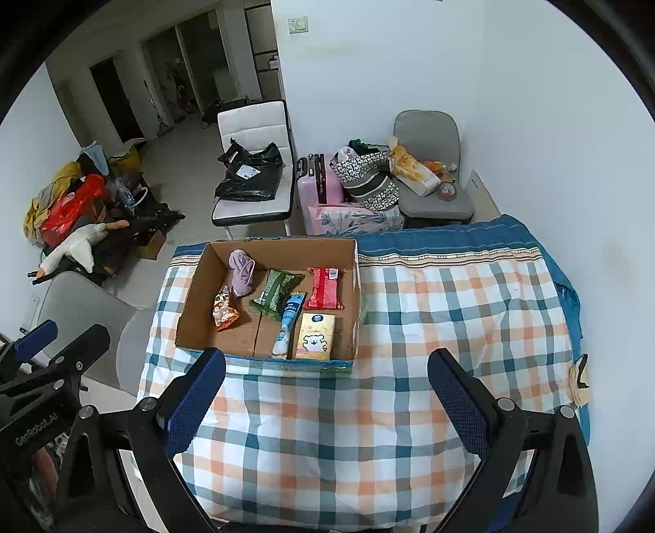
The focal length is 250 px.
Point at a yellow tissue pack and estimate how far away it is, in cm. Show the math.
Pixel: (315, 336)
Edge pixels: (298, 334), (332, 339)
Apparent span = sqrt((332 - 298)**2 + (339 - 334)**2) = 34 px
Real span ~ 6.4 cm
Depth = focal length * real span / apparent span = 250 * 6.4 / 34 = 47.1 cm
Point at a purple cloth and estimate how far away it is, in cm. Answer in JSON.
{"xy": [241, 273], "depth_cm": 52.9}
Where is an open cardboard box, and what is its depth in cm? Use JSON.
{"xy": [192, 295], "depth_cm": 47.0}
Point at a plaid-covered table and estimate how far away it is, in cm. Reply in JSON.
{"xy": [450, 312], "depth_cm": 50.8}
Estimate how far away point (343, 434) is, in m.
0.396
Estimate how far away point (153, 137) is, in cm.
324.3
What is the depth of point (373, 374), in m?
0.453
